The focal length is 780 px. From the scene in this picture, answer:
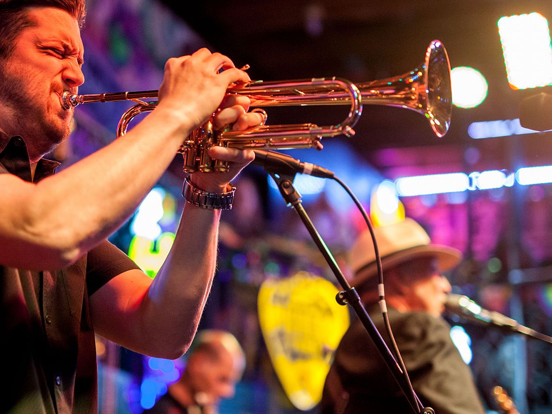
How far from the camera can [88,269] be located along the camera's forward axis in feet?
8.23

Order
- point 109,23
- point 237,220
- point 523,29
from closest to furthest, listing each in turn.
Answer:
point 109,23 < point 523,29 < point 237,220

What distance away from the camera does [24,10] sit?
95.1 inches

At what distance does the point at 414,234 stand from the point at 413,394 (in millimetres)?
1954

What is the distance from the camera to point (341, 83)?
2541 mm

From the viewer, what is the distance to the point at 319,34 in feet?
31.8

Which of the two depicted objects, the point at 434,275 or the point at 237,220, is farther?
the point at 237,220

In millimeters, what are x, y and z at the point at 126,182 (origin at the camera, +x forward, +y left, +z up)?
(1823, 353, 58)

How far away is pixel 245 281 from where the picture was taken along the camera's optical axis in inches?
356

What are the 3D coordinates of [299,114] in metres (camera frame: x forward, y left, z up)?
(10.62, -0.31, 1.25)

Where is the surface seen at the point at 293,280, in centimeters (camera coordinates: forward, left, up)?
(878, -19, -83)

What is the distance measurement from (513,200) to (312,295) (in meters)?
3.39

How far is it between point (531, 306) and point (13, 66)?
882cm

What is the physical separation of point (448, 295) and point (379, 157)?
11113 mm

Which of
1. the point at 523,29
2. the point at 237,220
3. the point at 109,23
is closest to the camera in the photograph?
the point at 109,23

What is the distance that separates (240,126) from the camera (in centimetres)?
246

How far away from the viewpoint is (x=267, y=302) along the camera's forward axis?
850cm

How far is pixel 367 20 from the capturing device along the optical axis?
9.45 m

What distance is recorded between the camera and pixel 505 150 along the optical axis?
40.1 ft

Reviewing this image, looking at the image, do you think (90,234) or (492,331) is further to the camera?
(492,331)

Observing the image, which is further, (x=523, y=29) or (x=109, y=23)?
(x=523, y=29)

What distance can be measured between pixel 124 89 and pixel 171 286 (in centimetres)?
495

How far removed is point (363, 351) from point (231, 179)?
145 cm
